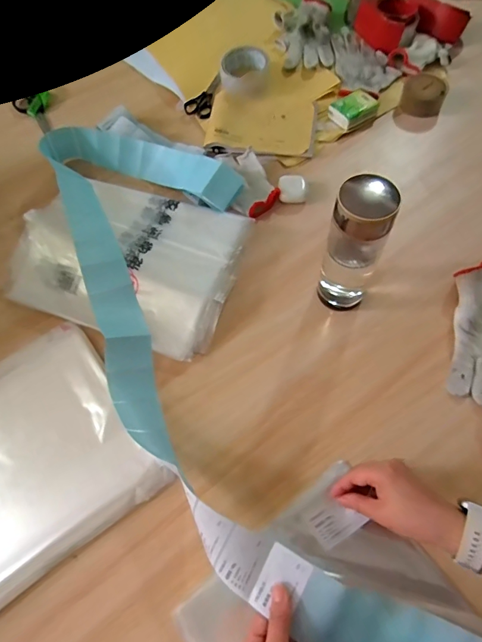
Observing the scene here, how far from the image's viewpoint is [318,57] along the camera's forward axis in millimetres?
767

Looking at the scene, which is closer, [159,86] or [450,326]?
[450,326]

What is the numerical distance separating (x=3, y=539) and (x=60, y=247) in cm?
37.8

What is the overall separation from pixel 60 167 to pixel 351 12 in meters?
0.658

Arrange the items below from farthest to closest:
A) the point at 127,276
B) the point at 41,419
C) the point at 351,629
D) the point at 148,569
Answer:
the point at 127,276
the point at 41,419
the point at 148,569
the point at 351,629

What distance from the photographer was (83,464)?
0.480 m

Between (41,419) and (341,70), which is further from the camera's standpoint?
(341,70)

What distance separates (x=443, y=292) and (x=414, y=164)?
244mm

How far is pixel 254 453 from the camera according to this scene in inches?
18.94

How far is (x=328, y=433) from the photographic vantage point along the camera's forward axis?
19.38 inches

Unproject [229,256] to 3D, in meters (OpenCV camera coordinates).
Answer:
(-0.016, -0.091, 0.573)

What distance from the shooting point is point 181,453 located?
482mm

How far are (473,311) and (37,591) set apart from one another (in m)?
0.611

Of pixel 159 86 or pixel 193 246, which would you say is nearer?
pixel 193 246

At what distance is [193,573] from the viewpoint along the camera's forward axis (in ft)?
1.438

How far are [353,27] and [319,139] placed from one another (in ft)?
1.018

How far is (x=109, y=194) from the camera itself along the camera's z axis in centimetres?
63.6

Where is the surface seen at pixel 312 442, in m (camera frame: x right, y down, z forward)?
(0.086, 0.146, 0.488)

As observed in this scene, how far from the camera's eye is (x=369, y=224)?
1.344 feet

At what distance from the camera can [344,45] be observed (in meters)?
0.790

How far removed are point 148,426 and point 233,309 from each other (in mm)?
190

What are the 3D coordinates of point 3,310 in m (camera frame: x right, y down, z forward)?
(-0.338, -0.015, 0.579)

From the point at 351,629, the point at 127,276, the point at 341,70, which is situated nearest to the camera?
the point at 351,629
